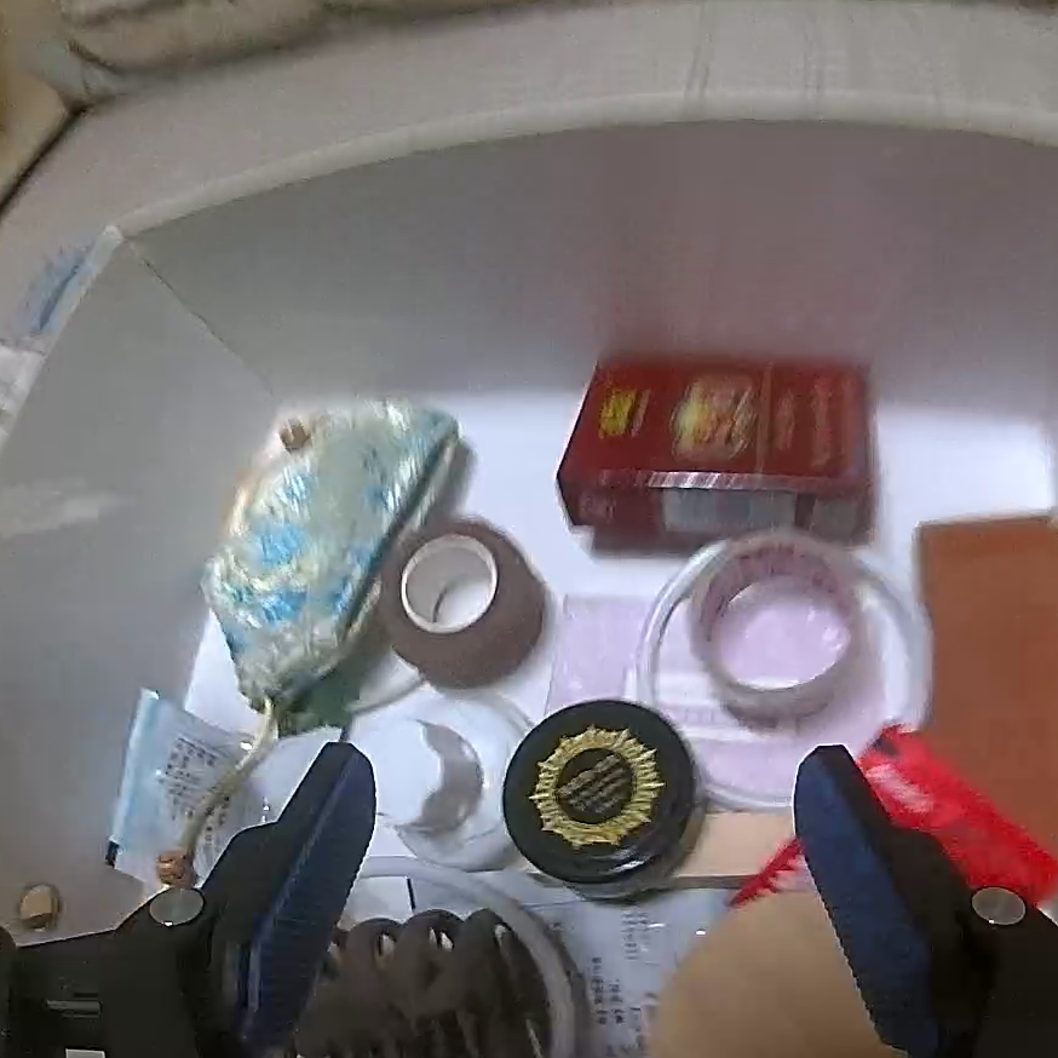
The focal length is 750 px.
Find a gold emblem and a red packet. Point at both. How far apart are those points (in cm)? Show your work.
Gold emblem: at (598, 792), depth ≈ 16.7 cm
Red packet: at (722, 446), depth ≈ 20.5 cm
Difference in the image plane ≈ 9.3 cm
Depth difference = 20.5 − 16.7 = 3.8 cm
Straight-line distance = √(difference in the image plane² + depth difference²) = √(9.3² + 3.8²) = 10.0 cm
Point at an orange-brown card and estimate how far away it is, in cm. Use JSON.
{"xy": [1008, 627], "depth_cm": 17.0}
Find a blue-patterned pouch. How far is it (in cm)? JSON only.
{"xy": [328, 542], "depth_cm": 23.1}
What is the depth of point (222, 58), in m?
0.514
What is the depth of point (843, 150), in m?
0.155
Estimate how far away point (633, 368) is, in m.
0.225
